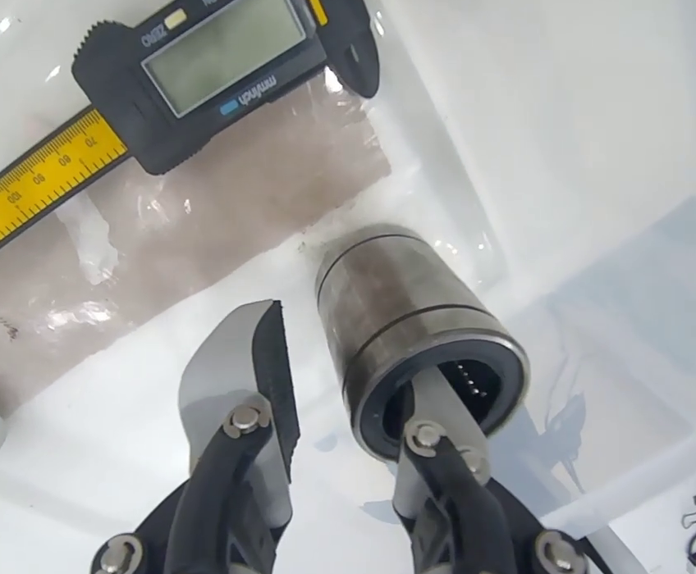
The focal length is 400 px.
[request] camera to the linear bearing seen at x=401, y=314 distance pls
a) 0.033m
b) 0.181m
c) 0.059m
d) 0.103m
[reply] d)
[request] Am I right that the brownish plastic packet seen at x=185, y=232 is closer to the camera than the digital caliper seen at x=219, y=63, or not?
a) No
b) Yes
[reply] a)
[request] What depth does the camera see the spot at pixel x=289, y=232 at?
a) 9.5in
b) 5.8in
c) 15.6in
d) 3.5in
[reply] b)
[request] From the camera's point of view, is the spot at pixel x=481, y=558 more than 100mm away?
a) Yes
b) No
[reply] b)
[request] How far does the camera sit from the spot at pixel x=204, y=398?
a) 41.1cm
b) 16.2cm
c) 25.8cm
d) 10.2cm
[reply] d)
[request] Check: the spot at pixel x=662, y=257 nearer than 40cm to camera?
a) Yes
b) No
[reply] a)
